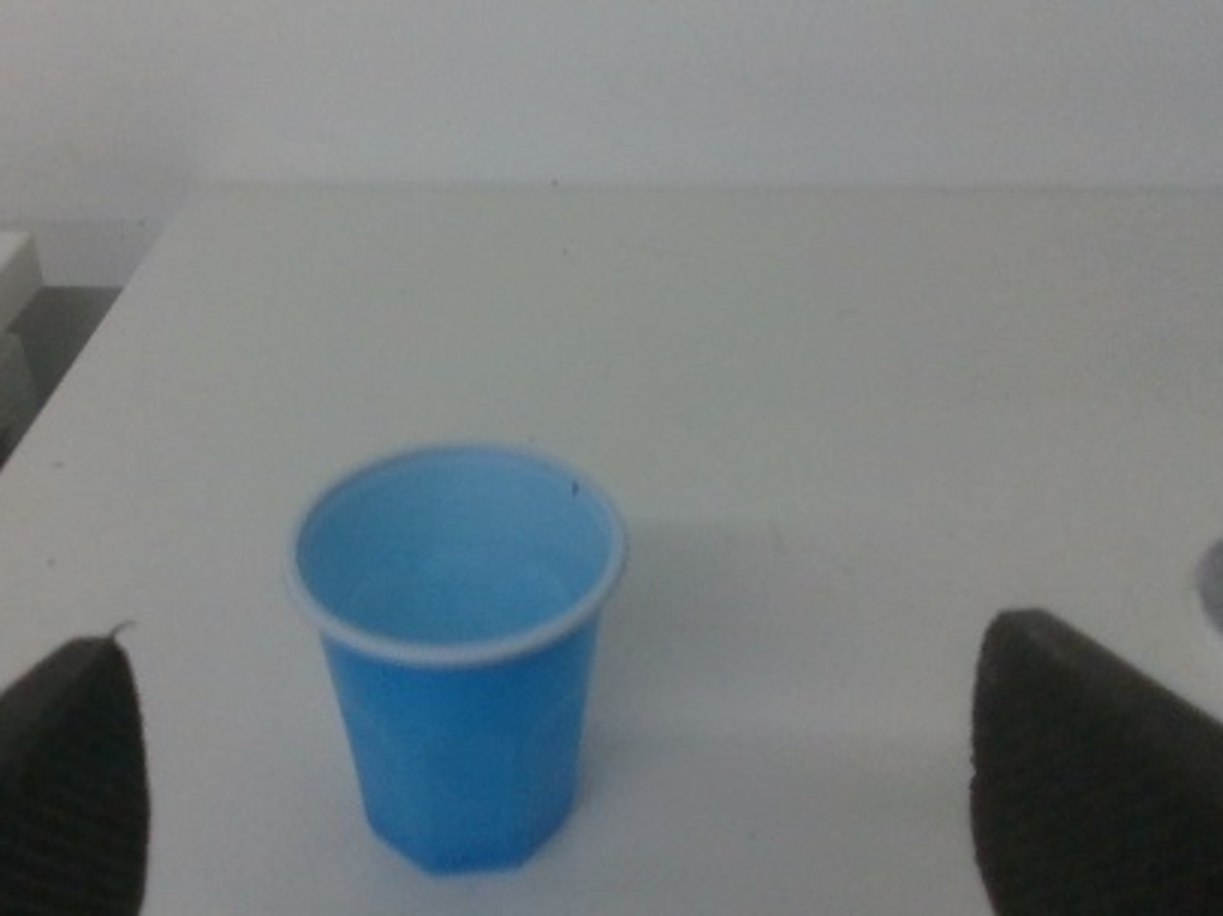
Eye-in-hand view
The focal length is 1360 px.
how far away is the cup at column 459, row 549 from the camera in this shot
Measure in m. 0.308
